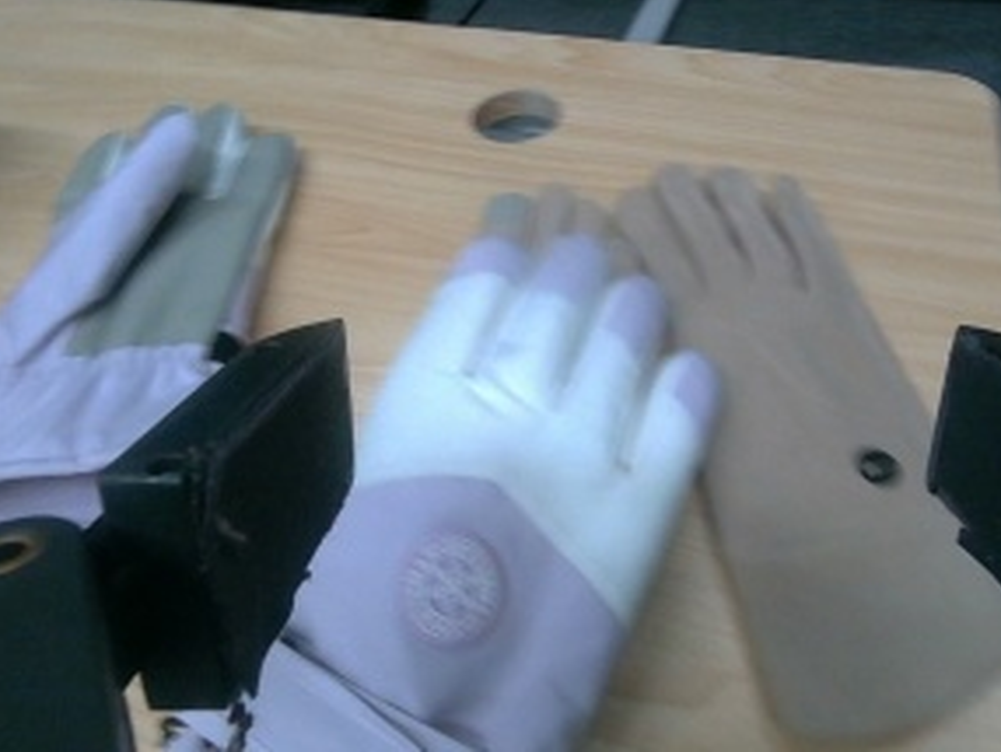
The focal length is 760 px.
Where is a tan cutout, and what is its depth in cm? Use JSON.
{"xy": [824, 491], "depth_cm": 25.2}
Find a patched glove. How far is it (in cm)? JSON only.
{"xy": [526, 438], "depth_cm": 23.2}
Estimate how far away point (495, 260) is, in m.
0.279
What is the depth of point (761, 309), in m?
0.296
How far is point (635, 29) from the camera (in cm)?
155.8
